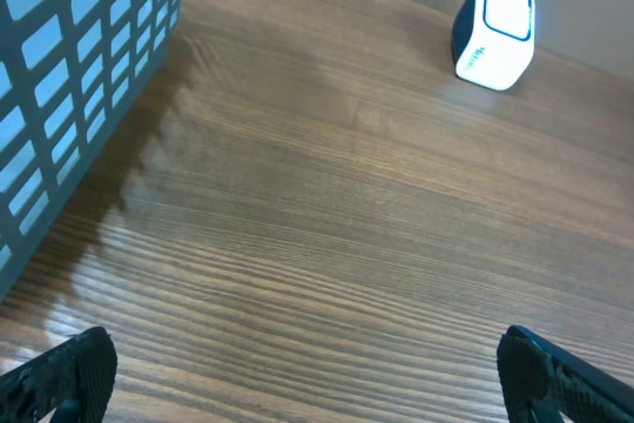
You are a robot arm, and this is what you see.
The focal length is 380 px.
(1) Hey, is the grey-blue basket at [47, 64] within 7.7 cm of your fingertips right now?
Solution: No.
